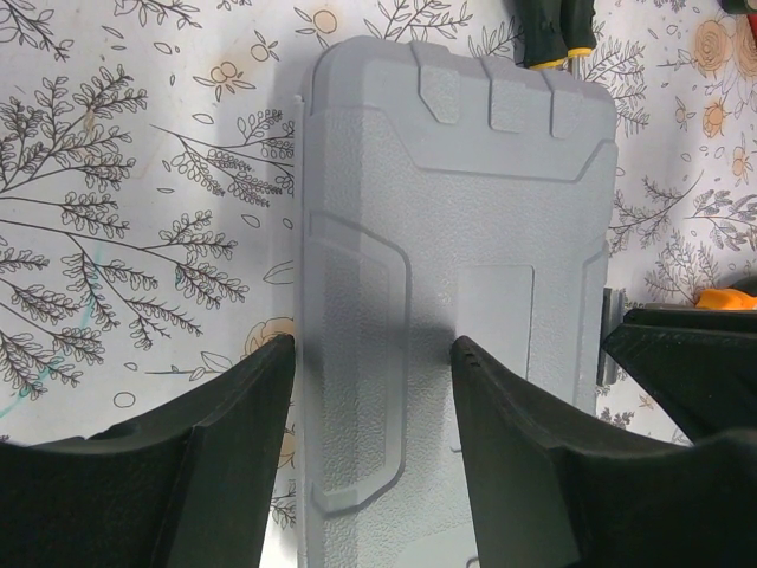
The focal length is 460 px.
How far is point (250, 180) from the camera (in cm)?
16.2
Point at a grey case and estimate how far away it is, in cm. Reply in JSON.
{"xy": [455, 176], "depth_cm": 14.1}
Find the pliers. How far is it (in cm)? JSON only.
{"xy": [558, 32], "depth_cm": 19.5}
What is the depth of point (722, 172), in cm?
27.1
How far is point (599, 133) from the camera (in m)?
0.163
